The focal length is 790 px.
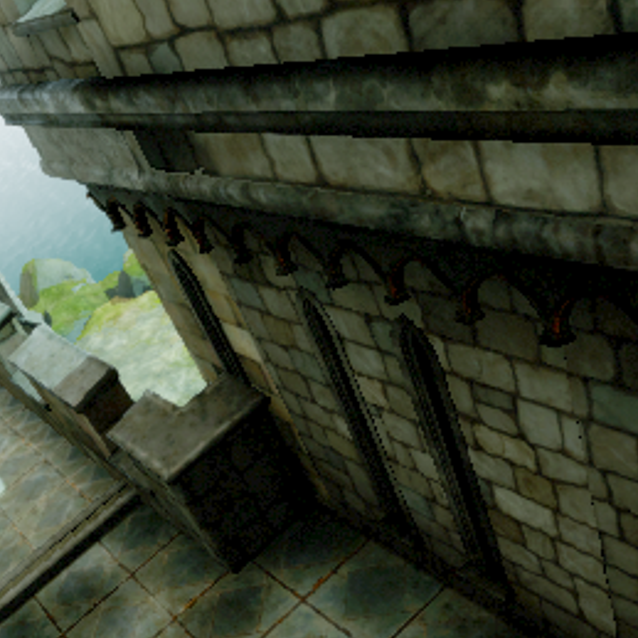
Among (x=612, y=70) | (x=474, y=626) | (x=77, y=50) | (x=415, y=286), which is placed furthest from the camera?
(x=474, y=626)

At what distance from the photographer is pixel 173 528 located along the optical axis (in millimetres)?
8709

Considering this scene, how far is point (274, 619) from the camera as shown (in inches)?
281

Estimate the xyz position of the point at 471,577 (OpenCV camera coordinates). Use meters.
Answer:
(1.21, 2.07, 6.23)

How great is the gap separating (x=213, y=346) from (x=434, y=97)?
4.86 metres

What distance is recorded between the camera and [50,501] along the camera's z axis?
34.2ft

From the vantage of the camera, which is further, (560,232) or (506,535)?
(506,535)

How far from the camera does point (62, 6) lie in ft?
17.6

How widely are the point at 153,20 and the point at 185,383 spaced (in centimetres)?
2465

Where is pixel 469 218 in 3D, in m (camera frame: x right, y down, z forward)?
(0.61, -0.39, 3.62)

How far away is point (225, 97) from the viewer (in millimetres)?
4210

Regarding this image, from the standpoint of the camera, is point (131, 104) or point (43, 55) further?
point (43, 55)

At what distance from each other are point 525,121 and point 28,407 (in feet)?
37.7

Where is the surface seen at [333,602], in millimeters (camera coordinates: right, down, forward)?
(150, 2641, 7093)

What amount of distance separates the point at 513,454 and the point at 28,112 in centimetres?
452

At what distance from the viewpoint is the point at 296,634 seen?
6911mm

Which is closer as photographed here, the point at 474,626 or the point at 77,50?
the point at 77,50

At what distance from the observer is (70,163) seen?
22.6 feet

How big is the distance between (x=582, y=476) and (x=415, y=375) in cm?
122

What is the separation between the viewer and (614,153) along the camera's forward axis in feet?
9.69

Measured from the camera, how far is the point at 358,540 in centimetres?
765

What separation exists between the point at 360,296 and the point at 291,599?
354cm

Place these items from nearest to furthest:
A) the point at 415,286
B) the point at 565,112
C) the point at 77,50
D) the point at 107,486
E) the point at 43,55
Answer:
the point at 565,112, the point at 415,286, the point at 77,50, the point at 43,55, the point at 107,486
